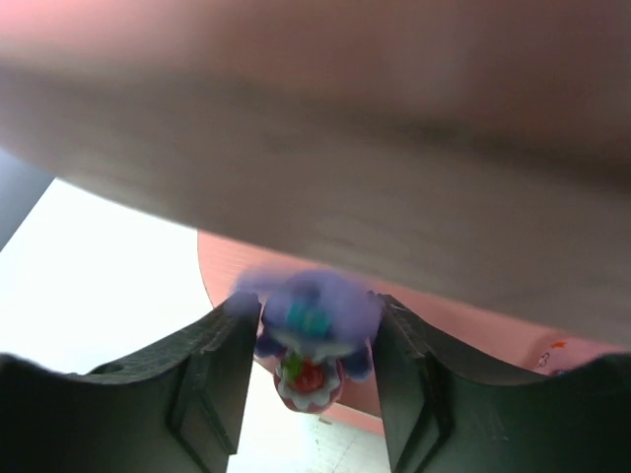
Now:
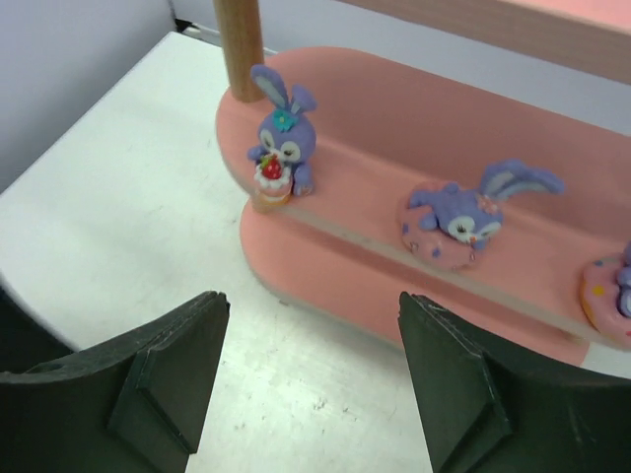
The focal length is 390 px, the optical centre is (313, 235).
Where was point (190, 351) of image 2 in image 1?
on the gripper
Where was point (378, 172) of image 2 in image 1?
[466, 315]
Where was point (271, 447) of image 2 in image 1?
out of view
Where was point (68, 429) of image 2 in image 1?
on the gripper
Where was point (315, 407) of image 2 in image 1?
out of view
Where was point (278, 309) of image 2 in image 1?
[318, 433]
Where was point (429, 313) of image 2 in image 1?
on the gripper
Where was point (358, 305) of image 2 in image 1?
hidden
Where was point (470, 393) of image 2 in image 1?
on the gripper
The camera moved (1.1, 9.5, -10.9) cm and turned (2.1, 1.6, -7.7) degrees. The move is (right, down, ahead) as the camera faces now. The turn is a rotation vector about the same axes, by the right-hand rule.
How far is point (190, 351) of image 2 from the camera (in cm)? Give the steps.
Same point in image 1: it moves with the camera, so can't triangulate
Depth by eye ≈ 11.0 cm
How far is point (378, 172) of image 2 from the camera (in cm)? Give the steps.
Same point in image 1: (466, 315)
Lens distortion: small
With the camera's turn undone = (466, 315) rotated by (-2.1, -1.6, 7.7) degrees = (442, 348)
Shift in y = 348 − 172 = 176 px
Pixels from centre = 348 − 235 = 113 px
Depth = (focal length × move down − pixels from centre × move ahead) ÷ shift = (390 × 9.5 − 113 × (-10.9)) ÷ 176 = (3705 − (-1231.7)) ÷ 176 = 4936.7 ÷ 176 = 28.0 cm
